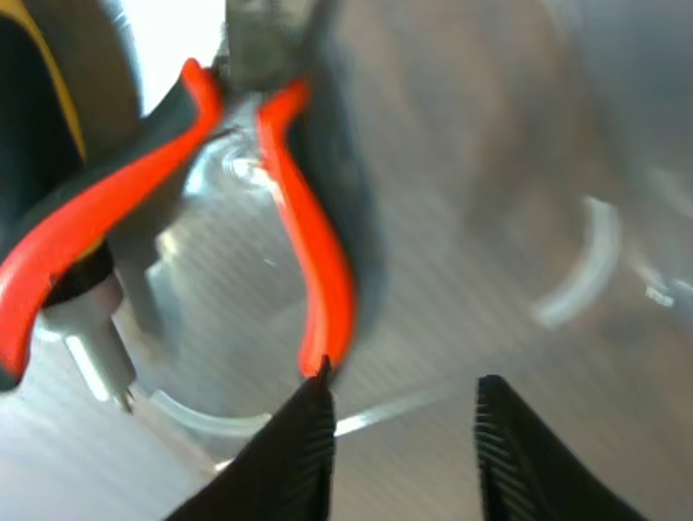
**Question:** Is the gripper to the right or left of the pliers @ <273, 13> in the image?
**Answer:** right

**Question:** Which way in the image should the gripper move, vertically, to close in on the pliers @ <273, 13>? Reply with up or down.
**Answer:** up

